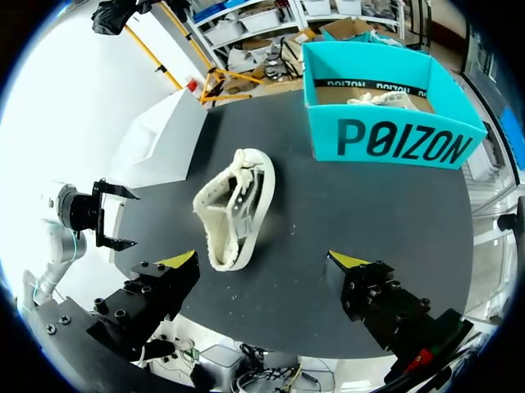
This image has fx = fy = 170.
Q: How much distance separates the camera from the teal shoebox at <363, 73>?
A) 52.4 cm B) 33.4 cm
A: B) 33.4 cm
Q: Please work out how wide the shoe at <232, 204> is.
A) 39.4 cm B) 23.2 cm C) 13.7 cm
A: C) 13.7 cm
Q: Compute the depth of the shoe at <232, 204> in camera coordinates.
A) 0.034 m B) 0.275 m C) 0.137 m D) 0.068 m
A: B) 0.275 m
